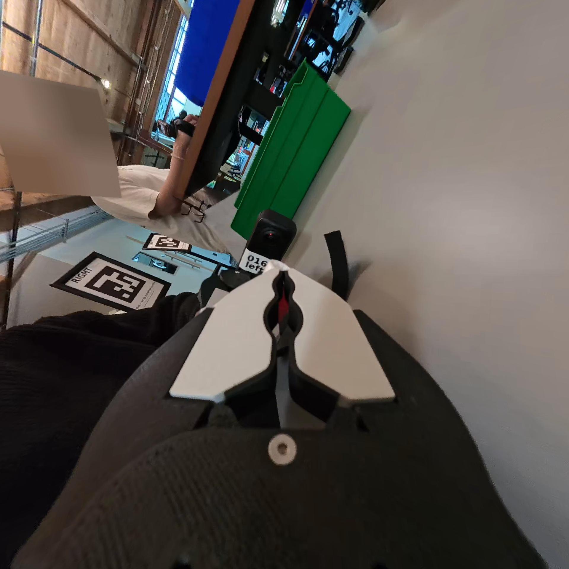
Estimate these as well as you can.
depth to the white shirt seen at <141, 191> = 94.3 cm
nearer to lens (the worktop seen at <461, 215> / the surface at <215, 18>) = the worktop seen at <461, 215>
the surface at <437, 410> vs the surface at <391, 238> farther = the surface at <391, 238>
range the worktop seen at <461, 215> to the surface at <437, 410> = 13.4 cm
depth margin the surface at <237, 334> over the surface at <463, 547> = 4.5 cm
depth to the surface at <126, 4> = 384.9 cm
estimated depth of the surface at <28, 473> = 20.6 cm
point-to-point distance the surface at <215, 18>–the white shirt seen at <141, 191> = 59.7 cm
